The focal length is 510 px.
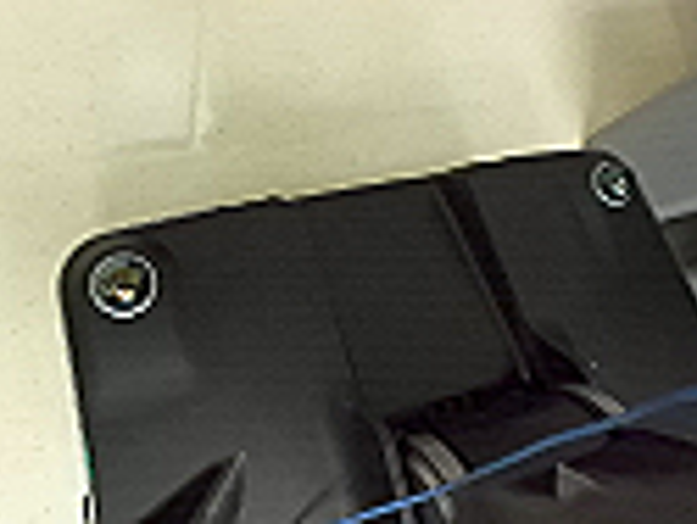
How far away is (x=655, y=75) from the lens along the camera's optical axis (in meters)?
1.12

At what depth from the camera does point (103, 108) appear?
0.73 m

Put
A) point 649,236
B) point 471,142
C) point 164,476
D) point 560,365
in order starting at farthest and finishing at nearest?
point 471,142 → point 649,236 → point 560,365 → point 164,476

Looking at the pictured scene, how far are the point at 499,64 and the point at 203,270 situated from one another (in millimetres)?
784

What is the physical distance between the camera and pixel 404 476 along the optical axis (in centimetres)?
38.6

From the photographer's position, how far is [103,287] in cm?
40.6

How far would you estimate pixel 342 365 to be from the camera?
17.58 inches

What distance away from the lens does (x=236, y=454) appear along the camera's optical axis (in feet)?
1.33

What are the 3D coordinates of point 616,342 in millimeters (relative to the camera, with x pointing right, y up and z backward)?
(276, -84, -542)

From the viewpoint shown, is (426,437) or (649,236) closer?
(426,437)

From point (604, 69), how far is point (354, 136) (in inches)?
23.21

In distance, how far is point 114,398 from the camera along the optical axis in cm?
39.6

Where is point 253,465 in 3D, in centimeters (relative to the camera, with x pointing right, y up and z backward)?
(-7.7, -16.5, -40.6)

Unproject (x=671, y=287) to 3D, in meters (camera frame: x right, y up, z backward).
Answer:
(0.362, -0.028, -0.592)

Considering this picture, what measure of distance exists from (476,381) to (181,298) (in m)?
0.29

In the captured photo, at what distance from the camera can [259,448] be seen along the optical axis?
410 millimetres

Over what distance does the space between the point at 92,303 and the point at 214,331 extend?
0.10 meters

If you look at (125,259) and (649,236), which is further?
(649,236)

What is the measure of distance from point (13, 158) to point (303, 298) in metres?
0.51

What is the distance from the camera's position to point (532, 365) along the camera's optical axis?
51.2 cm

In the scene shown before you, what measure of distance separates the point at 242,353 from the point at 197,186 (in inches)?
15.61

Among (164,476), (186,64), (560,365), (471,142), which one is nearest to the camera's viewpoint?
(164,476)

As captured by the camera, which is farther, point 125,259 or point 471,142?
point 471,142
